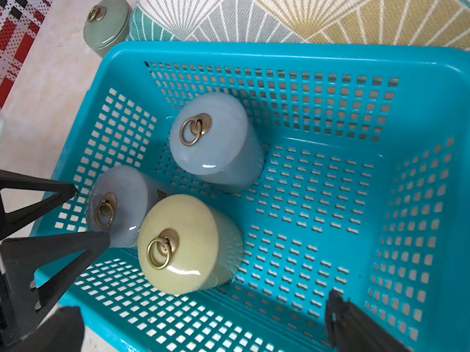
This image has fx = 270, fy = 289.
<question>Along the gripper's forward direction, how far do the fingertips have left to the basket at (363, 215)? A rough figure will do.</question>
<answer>15 cm.</answer>
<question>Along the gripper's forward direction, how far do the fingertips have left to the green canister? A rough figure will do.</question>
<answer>35 cm.</answer>
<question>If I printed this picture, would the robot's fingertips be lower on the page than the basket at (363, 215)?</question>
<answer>Yes.</answer>
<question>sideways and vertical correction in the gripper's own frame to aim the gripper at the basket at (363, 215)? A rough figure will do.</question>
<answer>16 cm right, 6 cm down.</answer>
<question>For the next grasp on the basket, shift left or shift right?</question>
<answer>Right.</answer>
